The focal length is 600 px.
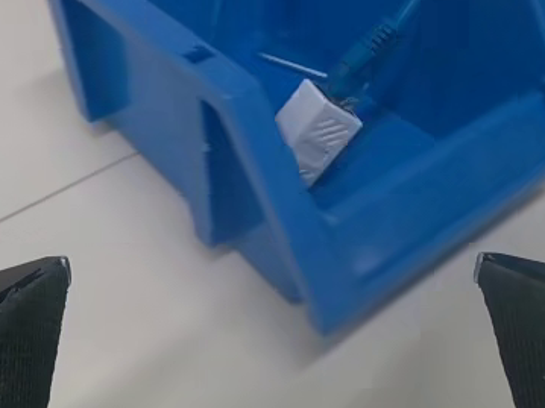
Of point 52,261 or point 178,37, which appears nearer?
point 52,261

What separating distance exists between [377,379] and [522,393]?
0.298 feet

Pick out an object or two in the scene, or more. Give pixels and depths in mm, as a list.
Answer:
- white coupler [318, 132]: 210 mm

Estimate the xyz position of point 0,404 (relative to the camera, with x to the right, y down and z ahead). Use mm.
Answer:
(-33, 24, 69)

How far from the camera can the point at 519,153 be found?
190mm

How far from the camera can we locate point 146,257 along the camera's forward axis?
0.696 feet

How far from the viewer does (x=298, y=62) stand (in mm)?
286

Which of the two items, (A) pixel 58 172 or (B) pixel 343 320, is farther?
(A) pixel 58 172

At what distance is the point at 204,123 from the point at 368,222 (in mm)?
50

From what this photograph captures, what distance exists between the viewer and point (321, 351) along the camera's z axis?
0.604ft

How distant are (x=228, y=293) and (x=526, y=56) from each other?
0.411 ft

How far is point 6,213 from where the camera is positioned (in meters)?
0.226

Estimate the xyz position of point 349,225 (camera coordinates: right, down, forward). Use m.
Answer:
(0.020, 0.006, 0.155)

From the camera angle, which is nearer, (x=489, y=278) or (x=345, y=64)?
(x=489, y=278)

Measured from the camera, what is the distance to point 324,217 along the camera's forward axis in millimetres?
151

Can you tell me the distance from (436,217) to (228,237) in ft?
0.211

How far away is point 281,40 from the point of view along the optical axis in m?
0.292

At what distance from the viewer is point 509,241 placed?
0.214 metres
